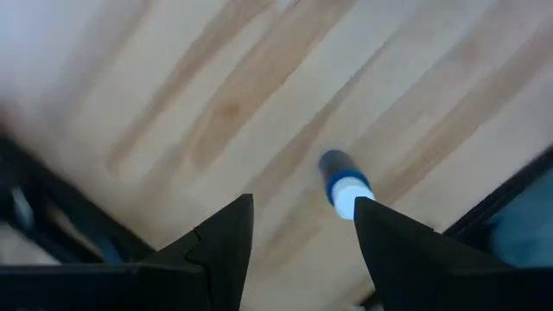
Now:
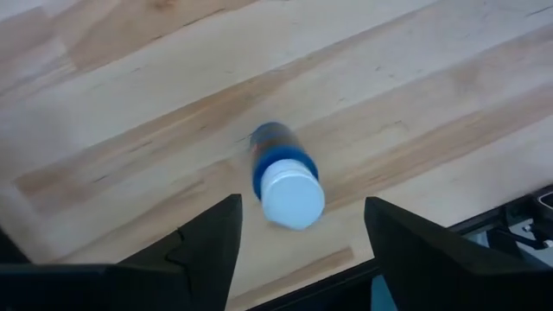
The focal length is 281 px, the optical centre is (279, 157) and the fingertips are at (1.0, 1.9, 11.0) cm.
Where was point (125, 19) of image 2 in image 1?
[215, 131]
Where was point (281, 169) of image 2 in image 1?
[340, 187]
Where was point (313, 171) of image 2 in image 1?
[363, 179]
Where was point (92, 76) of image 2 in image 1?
[210, 170]
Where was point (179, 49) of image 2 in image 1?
[252, 131]
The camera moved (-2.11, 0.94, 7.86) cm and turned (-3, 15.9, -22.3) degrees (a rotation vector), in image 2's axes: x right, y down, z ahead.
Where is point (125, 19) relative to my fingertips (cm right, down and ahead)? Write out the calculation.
In image 1: (215, 131)
Lens distortion: small
With the camera's turn undone = (215, 131) rotated by (3, -15.9, 22.3) degrees = (146, 72)
Shift in y = 72 − 19 = 53 px
Pixels from centre = 72 − 157 = -85 px
Depth = (focal length × move down − pixels from centre × move ahead) ÷ shift = (281 × 0.94 − (-85) × 7.86) ÷ 53 = (264.14 − (-668.1)) ÷ 53 = 932.24 ÷ 53 = 17.6 cm
Right of the camera ≈ -9.7 cm
Down from the camera ≈ -8.8 cm
From the fingertips = (right, down, depth) − fingertips = (-9.7, -8.8, 17.6) − (1.0, 1.9, 11.0) = (-10.7, -10.7, 6.6) cm
Between the fingers? no
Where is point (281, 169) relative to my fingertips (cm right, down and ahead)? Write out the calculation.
In image 1: (340, 187)
Lens distortion: small
With the camera's turn undone = (340, 187) rotated by (3, -15.9, 22.3) degrees = (250, 178)
Shift in x = 250 − 281 = -31 px
Pixels from centre = 250 − 279 = -29 px
Depth = (focal length × move right − pixels from centre × move ahead) ÷ shift = (281 × (-2.11) − (-29) × 7.86) ÷ (-31) = (-592.91 − (-227.94)) ÷ (-31) = -364.97 ÷ (-31) = 11.8 cm
Right of the camera = (x − centre x) × depth ÷ focal length = (281 − 279) × 11.8 ÷ 281 = 0.1 cm
Down from the camera = (y − centre y) × depth ÷ focal length = (169 − 157) × 11.8 ÷ 281 = 0.5 cm
From the fingertips = (right, down, depth) − fingertips = (0.1, 0.5, 11.8) − (1.0, 1.9, 11.0) = (-0.9, -1.4, 0.8) cm
Between the fingers? maybe
